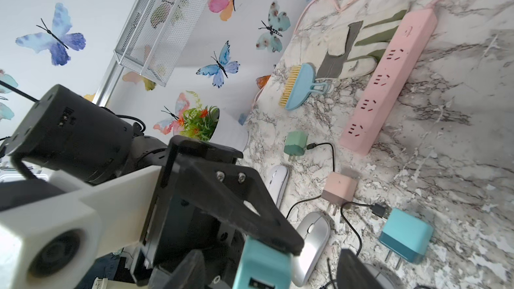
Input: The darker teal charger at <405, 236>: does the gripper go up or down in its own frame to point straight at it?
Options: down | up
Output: down
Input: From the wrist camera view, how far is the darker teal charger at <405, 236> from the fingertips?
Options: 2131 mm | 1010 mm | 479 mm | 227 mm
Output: 227 mm
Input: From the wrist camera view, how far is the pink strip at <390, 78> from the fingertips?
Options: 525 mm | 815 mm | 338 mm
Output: 338 mm
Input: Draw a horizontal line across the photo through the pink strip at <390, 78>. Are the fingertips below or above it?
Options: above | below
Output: below
